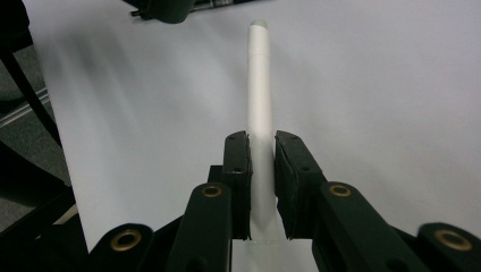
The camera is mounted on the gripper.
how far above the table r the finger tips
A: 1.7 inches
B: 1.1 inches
A
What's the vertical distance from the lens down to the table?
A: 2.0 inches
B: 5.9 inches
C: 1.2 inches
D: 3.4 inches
B
